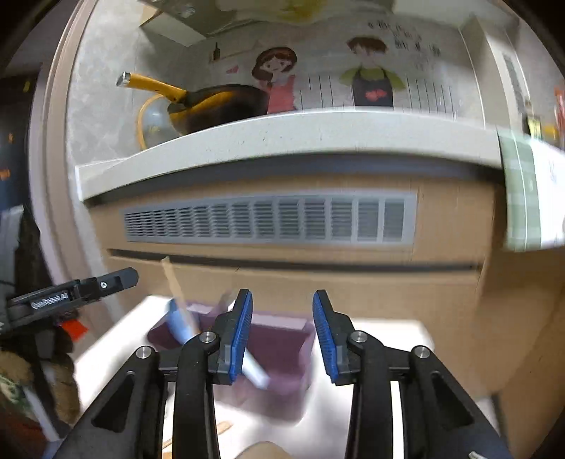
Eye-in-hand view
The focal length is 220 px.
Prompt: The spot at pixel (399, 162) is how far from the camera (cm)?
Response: about 24.3 centimetres

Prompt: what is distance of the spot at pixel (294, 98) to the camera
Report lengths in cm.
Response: about 72.4 centimetres

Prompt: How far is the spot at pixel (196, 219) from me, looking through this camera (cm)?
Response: about 35.5 centimetres

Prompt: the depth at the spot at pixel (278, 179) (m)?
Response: about 0.296 metres

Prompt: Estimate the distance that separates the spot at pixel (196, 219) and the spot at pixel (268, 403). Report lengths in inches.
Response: about 11.8 inches

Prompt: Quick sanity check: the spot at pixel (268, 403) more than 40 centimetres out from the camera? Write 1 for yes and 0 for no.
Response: 0

